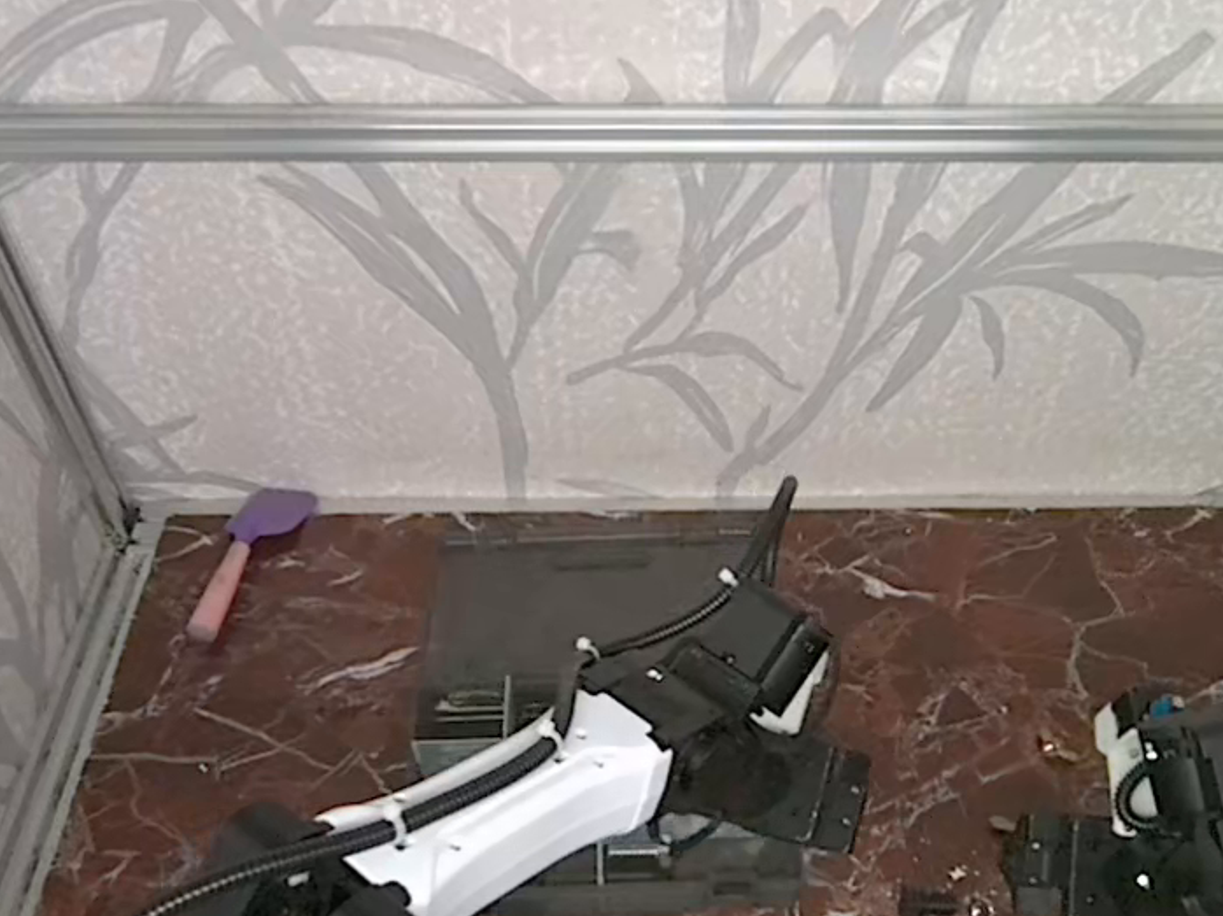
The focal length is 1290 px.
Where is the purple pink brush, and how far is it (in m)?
(274, 508), 1.255 m
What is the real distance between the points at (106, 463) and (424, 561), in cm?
31.3
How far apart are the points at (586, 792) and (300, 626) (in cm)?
63.7
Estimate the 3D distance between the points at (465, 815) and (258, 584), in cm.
70.5
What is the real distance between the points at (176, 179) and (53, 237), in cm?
12.0
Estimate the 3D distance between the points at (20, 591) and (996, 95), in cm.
91.0
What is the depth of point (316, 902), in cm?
53.8
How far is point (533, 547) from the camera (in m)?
1.213
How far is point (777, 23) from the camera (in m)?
0.929
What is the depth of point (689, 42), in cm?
94.2
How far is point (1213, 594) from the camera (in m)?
1.179
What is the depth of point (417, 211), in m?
1.037
